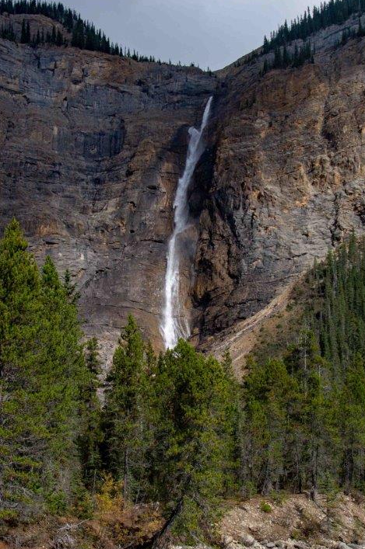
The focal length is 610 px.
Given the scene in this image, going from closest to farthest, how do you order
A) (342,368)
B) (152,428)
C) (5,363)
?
1. (5,363)
2. (152,428)
3. (342,368)

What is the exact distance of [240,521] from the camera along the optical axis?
3707cm

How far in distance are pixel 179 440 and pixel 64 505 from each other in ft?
22.5

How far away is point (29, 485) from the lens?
26.4 meters

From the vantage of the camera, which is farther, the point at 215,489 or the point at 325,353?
the point at 325,353

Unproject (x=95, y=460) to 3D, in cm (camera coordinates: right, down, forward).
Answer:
(-577, 1233, 3998)

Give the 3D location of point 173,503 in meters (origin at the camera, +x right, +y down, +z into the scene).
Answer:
(-0.48, 11.68, 30.68)

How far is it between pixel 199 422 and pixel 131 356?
32.4ft

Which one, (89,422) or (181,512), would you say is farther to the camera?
(89,422)

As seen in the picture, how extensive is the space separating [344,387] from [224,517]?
25.3m

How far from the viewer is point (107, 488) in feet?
116

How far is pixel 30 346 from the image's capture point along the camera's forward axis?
2677 cm

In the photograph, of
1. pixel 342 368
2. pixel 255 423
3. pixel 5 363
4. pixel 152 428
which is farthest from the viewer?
pixel 342 368

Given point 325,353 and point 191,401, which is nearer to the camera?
point 191,401

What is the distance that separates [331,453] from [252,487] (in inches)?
335

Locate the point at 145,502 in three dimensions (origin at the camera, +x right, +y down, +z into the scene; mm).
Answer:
(-2351, 14368, 37983)

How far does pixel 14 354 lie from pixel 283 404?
87.3 feet

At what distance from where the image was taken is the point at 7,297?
26.5 metres

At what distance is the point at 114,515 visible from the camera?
32.4 m

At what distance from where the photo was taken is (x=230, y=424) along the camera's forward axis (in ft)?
145

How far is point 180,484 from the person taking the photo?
97.0 feet

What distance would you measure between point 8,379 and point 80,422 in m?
12.9

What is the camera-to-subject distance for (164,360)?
41.4m
